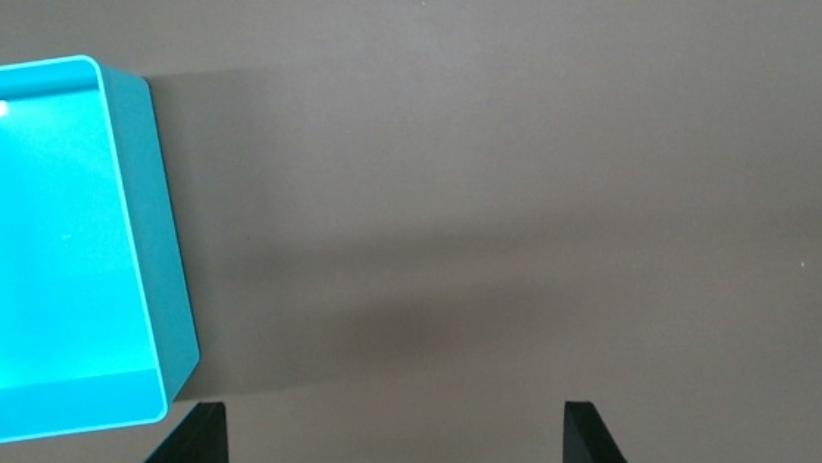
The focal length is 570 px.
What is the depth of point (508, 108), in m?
0.56
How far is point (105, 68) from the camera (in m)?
0.46
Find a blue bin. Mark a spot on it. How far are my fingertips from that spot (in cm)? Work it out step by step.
Where the fingertips would meet: at (397, 411), depth ≈ 16.4 cm
Blue bin: at (77, 336), depth ≈ 58.0 cm
Ahead = object depth − fingertip depth = 58.0 − 16.4 = 41.6 cm
Right of the fingertips ≈ -35.4 cm
Down from the fingertips ≈ 8.3 cm
Distance = √(ahead² + right² + down²) = √(41.6² + (-35.4)² + 8.3²) = 55.3 cm
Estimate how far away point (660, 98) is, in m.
0.56
